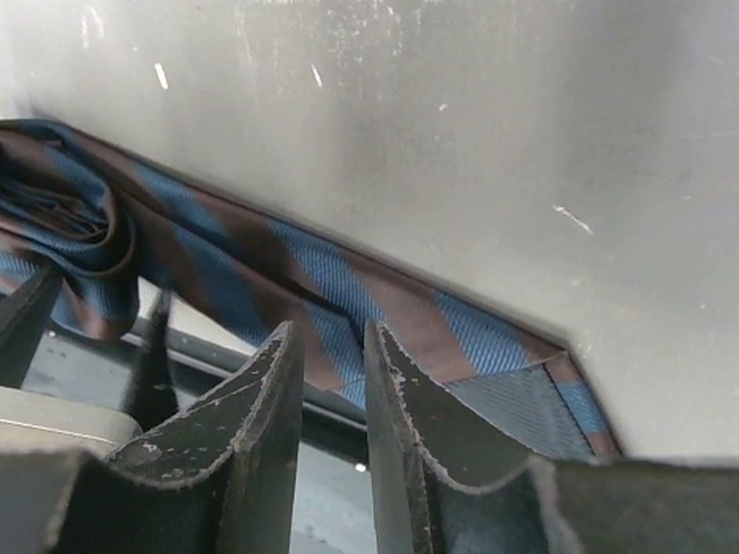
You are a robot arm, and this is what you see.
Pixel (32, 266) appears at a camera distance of 0.219 metres.
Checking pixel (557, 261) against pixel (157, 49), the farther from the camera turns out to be pixel (157, 49).
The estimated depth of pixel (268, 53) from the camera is 0.172 metres.
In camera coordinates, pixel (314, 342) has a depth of 0.215 metres.
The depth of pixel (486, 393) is 0.197 metres.
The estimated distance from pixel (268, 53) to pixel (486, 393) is 0.122 metres.
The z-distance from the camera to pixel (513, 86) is 0.144 metres.
